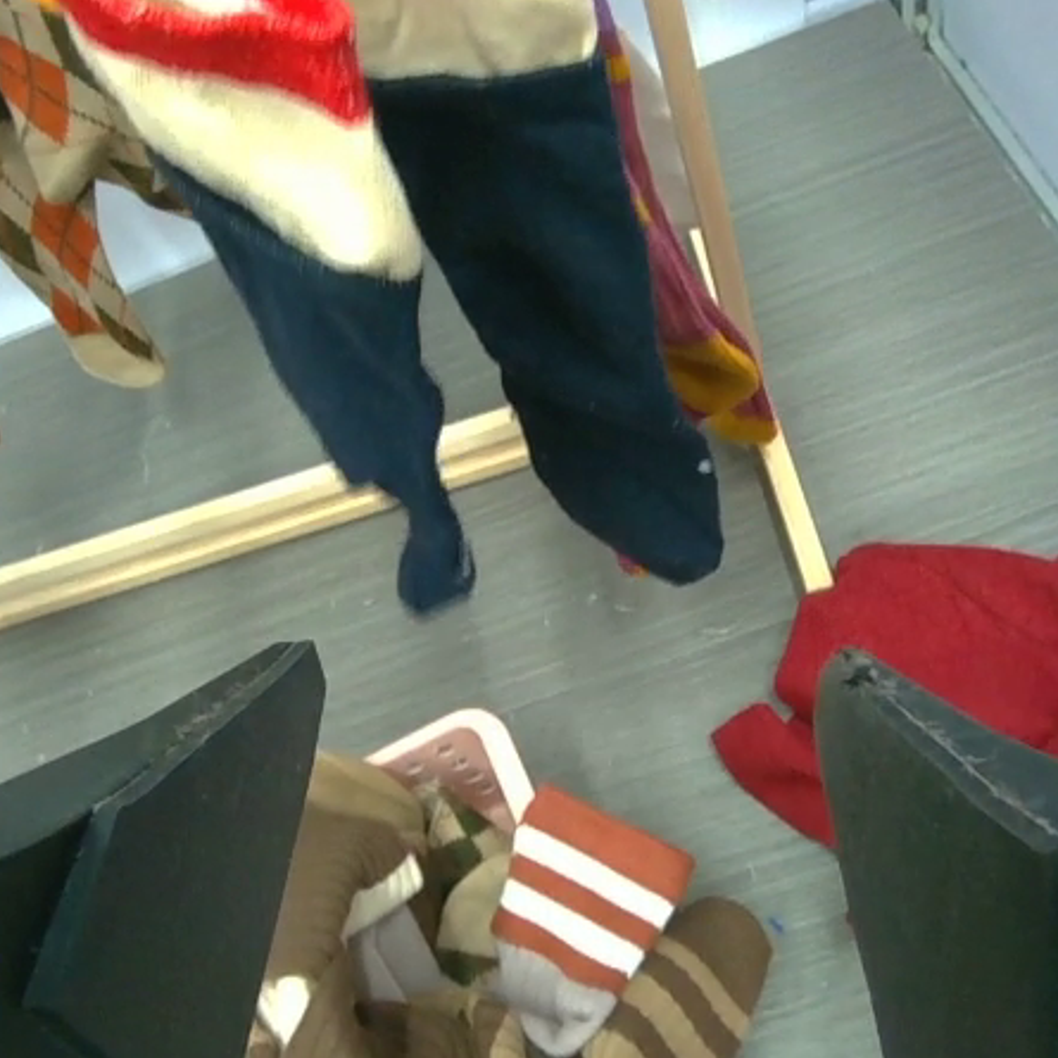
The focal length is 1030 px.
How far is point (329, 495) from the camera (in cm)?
57.4
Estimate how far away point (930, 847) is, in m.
0.103
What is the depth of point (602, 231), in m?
0.240
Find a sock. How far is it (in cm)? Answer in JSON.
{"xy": [595, 876], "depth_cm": 36.3}
